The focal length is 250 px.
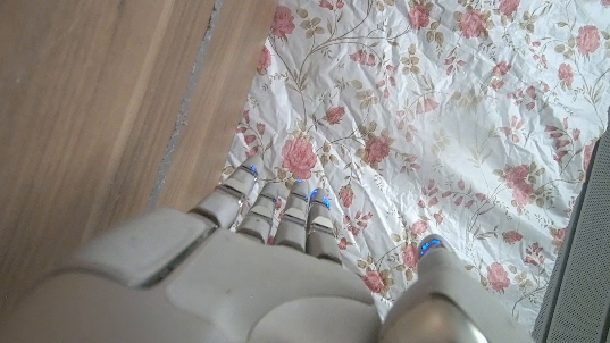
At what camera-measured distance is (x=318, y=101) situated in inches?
21.96

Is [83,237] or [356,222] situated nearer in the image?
[83,237]

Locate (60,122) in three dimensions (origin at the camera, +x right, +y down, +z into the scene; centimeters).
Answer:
(-13.0, -2.4, 14.2)

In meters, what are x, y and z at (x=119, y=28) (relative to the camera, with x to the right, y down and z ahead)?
(-0.112, -0.080, 0.164)

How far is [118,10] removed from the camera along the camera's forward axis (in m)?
0.160

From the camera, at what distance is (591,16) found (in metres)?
0.592

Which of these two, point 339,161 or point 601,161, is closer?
point 339,161

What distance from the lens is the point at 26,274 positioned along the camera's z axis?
0.148 m

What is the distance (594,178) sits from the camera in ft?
3.701

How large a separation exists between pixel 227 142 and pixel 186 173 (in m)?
0.161

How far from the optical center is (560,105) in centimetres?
57.7

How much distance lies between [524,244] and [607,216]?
920 millimetres

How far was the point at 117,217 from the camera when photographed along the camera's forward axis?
218mm

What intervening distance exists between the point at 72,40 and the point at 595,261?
171.4cm

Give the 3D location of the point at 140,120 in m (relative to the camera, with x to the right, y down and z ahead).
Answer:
(-0.131, -0.037, 0.211)

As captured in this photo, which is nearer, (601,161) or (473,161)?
(473,161)

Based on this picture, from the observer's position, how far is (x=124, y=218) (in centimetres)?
22.8

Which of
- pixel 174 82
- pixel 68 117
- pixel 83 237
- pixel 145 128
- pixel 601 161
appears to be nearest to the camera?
pixel 68 117

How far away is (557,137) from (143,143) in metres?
0.808

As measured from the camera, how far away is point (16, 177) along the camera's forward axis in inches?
5.03

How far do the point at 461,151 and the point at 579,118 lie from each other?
288 mm

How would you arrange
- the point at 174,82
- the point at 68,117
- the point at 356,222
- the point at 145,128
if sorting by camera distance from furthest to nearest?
the point at 356,222, the point at 174,82, the point at 145,128, the point at 68,117

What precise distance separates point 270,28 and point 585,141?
0.756 m
